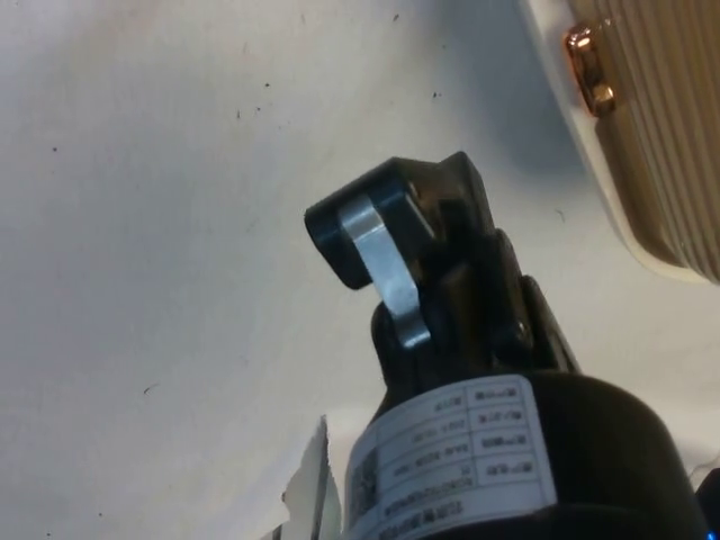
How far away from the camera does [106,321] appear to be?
530mm

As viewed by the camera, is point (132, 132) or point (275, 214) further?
point (275, 214)

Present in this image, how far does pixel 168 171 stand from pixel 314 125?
0.340 feet

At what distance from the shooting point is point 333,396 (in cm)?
60.6

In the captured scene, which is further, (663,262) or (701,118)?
(663,262)

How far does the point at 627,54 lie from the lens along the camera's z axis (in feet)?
0.903

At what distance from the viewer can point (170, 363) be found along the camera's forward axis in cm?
56.3

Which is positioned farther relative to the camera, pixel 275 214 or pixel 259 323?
pixel 259 323

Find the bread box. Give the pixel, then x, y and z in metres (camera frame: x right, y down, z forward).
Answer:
[664, 135], at (0.128, -0.062, 0.293)

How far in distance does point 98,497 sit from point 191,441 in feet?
0.375

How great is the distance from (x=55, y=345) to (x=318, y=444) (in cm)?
24.5

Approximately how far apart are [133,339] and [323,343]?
5.95 inches

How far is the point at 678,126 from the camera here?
279 mm

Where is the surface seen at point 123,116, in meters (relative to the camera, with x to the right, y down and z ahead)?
(-0.152, -0.105, 0.438)

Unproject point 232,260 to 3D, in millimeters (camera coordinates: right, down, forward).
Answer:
(-97, -16, 512)

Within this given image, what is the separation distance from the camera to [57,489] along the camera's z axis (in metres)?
0.635

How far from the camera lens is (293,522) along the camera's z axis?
69.4 centimetres

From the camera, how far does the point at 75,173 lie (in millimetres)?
457
